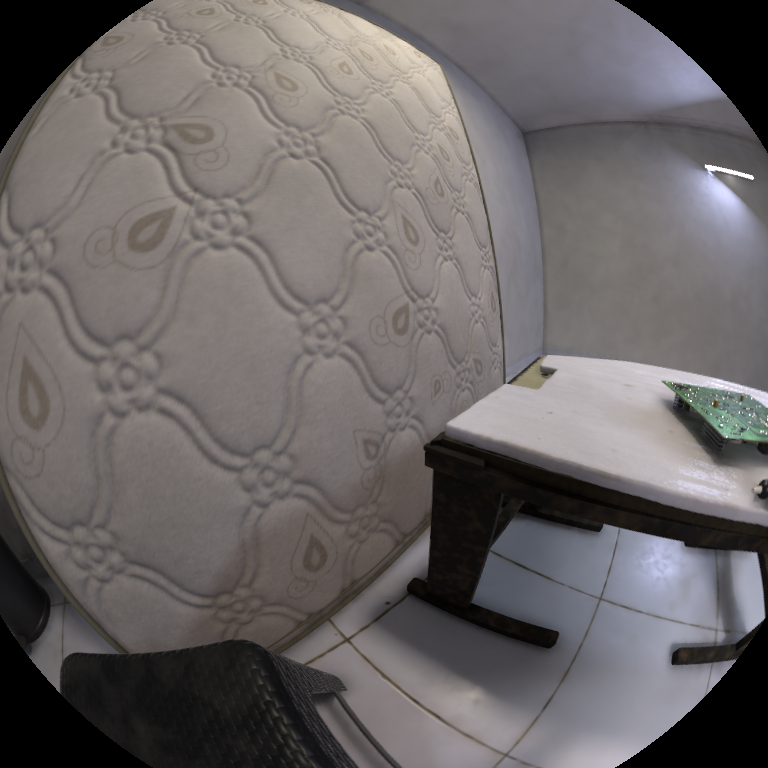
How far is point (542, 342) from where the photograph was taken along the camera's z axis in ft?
8.279

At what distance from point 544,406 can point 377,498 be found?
1.229 ft

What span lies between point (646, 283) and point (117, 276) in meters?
3.119

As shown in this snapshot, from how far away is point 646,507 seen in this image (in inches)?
5.59

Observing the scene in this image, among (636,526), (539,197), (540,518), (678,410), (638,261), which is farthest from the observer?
(539,197)

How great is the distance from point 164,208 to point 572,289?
2965 mm

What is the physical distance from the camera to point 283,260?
0.362 m

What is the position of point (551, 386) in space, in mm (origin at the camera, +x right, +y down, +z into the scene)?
(272, 4, 380)

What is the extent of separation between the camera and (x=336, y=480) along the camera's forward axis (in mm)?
443

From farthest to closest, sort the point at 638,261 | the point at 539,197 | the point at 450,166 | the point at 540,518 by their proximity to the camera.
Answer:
1. the point at 539,197
2. the point at 638,261
3. the point at 450,166
4. the point at 540,518

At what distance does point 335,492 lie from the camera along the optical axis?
44.2cm

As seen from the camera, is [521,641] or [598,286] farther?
[598,286]

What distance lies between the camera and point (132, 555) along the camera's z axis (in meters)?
0.189

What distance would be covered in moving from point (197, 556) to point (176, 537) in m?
0.043

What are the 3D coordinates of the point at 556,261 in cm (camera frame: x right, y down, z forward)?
(174.5, -123.9, 215.0)

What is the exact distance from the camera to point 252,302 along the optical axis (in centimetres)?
33.3

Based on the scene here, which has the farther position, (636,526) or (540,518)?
(540,518)

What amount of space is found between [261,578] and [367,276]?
1.861 feet

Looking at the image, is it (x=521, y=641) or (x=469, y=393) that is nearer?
(x=521, y=641)

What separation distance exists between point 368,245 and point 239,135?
335 millimetres

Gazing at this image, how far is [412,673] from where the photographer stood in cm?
28.6

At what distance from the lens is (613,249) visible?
1656mm

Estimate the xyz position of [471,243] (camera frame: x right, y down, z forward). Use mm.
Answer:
(297, -476, 798)
